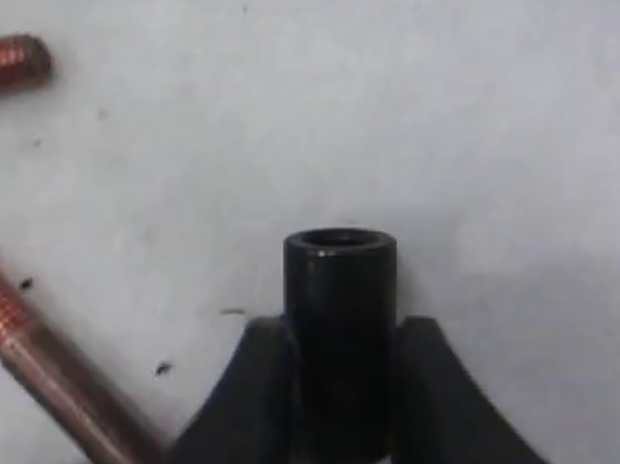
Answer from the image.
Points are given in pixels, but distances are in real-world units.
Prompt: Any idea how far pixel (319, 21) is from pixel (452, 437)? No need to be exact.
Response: approx. 9 cm

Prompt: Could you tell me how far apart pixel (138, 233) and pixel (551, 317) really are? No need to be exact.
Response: approx. 8 cm

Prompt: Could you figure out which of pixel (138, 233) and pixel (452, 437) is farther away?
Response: pixel (138, 233)

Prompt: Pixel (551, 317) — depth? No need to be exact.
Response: approx. 15 cm

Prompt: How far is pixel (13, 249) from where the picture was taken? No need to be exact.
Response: approx. 16 cm

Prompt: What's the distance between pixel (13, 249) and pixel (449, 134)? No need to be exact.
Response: approx. 9 cm

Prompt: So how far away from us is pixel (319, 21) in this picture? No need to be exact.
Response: approx. 14 cm

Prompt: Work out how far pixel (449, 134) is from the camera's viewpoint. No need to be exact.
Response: approx. 14 cm

